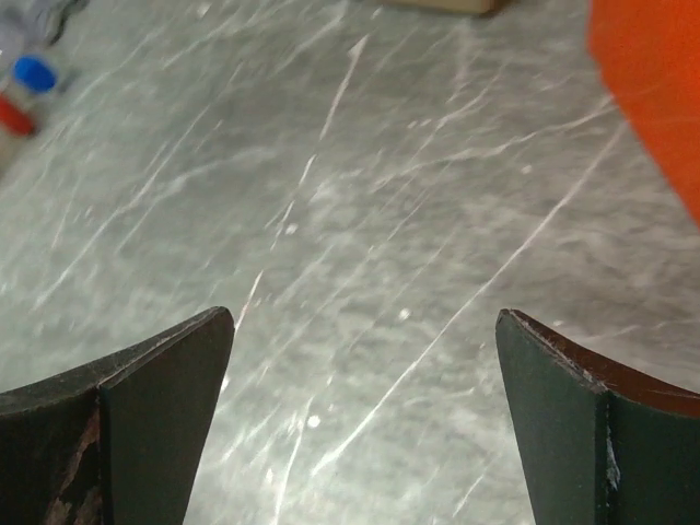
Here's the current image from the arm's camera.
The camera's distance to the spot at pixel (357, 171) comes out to 36.4 cm.
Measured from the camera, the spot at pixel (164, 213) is 41.3 cm away.
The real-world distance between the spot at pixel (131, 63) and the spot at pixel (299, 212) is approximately 25.9 cm.
